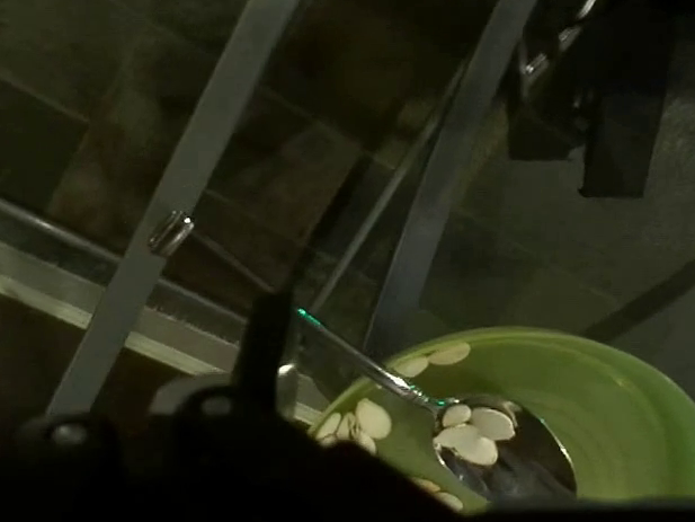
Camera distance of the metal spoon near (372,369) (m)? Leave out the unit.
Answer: 0.315
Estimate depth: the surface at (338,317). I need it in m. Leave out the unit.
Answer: 1.148
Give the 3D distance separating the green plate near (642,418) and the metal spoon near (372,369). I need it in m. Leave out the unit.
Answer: 0.115
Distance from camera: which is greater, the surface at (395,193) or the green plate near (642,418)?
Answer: surface at (395,193)
